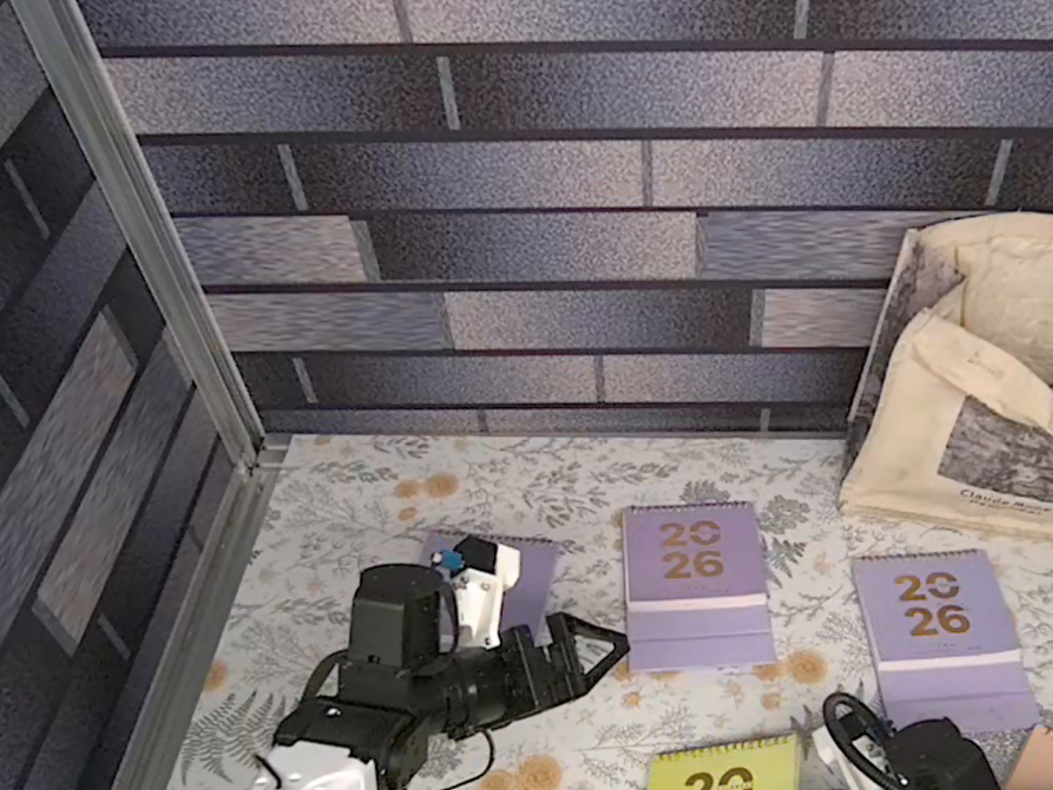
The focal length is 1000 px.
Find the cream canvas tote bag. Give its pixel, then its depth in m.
(1049, 372), 1.150 m
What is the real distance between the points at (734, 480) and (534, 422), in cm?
26.7
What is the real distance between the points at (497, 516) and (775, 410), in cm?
36.8
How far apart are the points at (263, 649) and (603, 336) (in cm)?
50.7
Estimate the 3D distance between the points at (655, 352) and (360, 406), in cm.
37.3
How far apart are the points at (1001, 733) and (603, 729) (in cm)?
39.0
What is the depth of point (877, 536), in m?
1.146
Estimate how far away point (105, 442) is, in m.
0.980
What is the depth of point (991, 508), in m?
1.112
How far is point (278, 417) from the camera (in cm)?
125.5
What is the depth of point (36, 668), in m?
0.867
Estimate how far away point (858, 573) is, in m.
1.103
